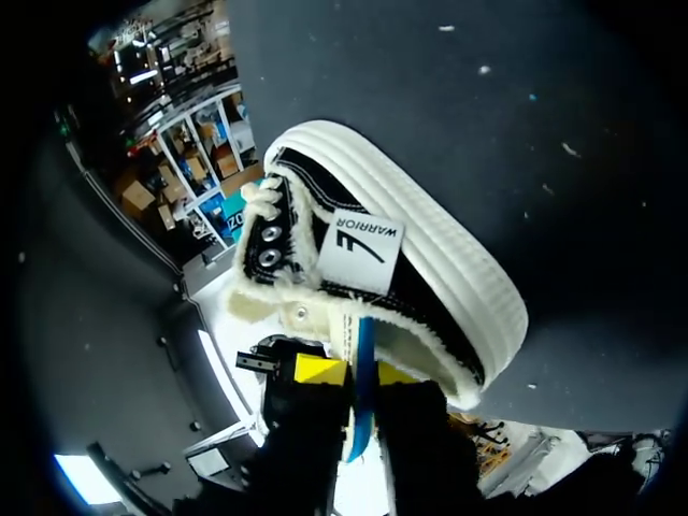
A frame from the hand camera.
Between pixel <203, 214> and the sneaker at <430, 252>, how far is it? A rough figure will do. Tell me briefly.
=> 3.35 metres
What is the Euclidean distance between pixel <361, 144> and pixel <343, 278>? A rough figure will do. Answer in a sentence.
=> My estimate is 0.09 metres.
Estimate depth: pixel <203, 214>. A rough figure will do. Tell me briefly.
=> 2.51 metres or so.
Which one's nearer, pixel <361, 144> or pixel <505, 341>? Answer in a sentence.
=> The nearer one is pixel <505, 341>.
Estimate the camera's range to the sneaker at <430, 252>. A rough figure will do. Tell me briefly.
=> Roughly 0.09 metres from the viewpoint.
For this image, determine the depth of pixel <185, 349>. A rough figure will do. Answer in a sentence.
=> I'd estimate 2.79 metres.
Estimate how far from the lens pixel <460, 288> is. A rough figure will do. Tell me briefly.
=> 0.09 metres or so.
